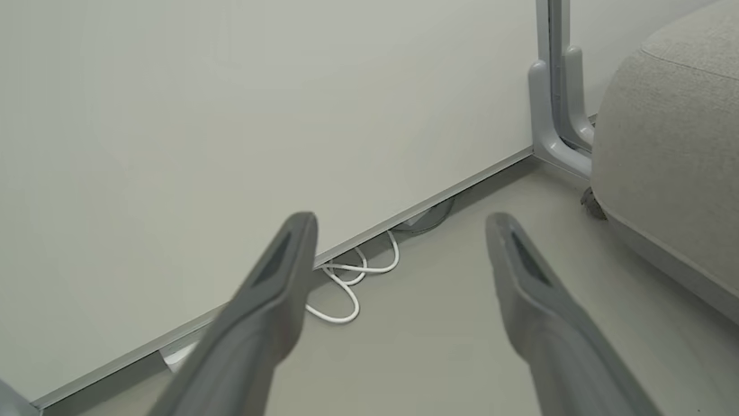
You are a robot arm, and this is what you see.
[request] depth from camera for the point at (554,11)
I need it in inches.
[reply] Approximately 28.0 in.
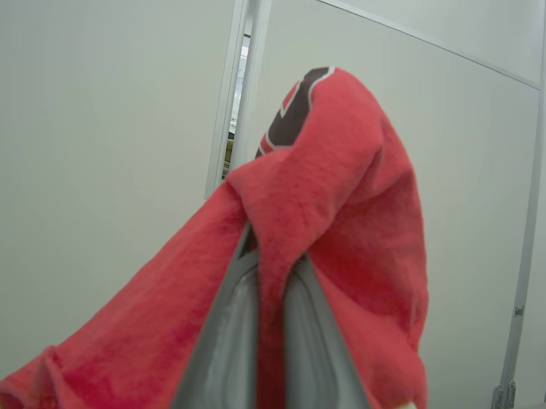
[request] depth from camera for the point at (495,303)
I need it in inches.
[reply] Approximately 36.3 in.
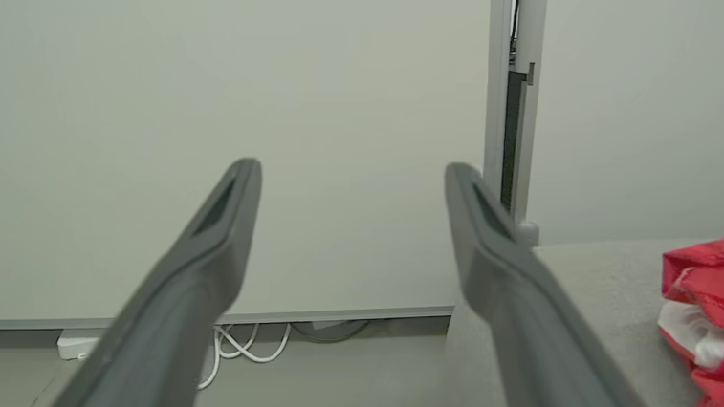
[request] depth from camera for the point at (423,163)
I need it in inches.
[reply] Approximately 29.2 in.
